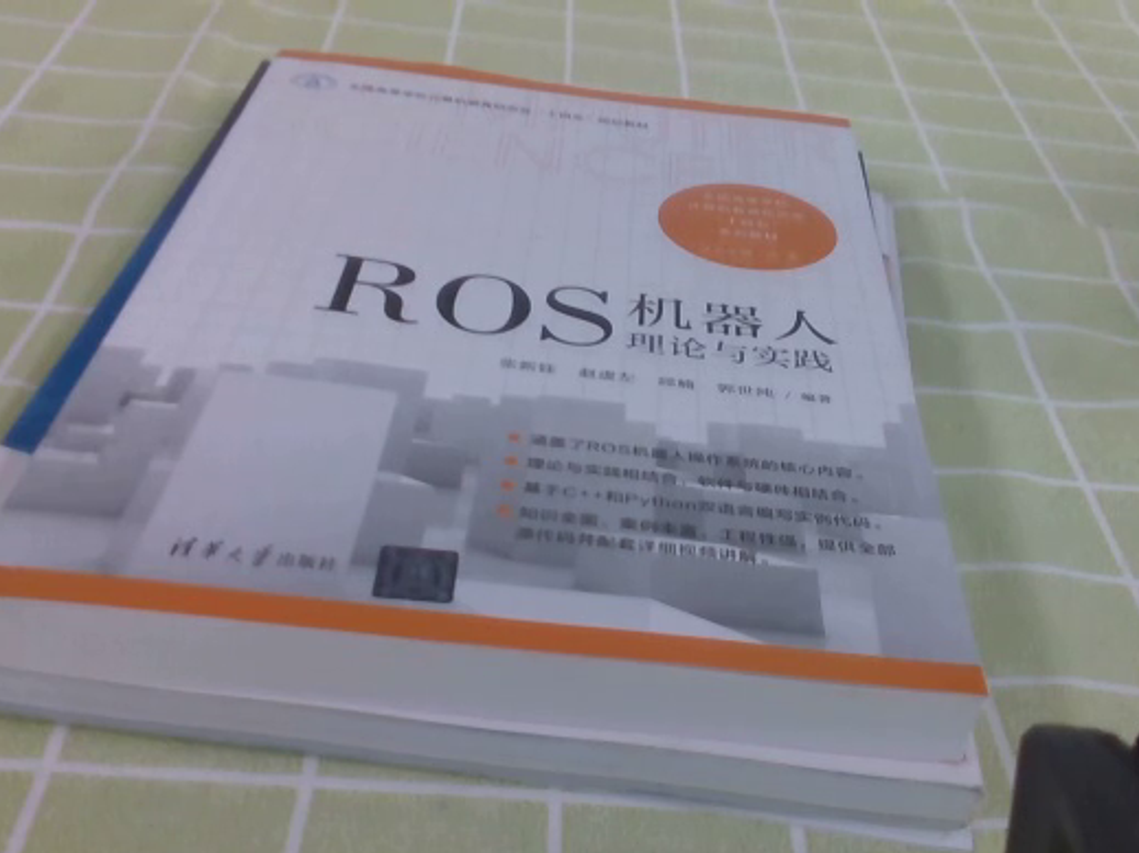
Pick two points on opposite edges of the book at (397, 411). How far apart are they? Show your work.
Actual size ≈ 21.3 cm
Edges: (55, 366), (936, 484)
Apparent size = √((936 - 55)² + (484 - 366)²) = 889 px
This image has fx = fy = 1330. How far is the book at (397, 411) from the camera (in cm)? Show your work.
Distance from the camera = focal length × actual size / apparent size = 1330 × 21.3 / 889 = 31.9 cm
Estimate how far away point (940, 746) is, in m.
0.26
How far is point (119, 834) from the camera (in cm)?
26.3
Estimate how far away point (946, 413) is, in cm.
38.0
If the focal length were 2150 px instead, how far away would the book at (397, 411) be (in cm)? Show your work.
Distance from the camera = focal length × actual size / apparent size = 2150 × 21.3 / 889 = 51.5 cm
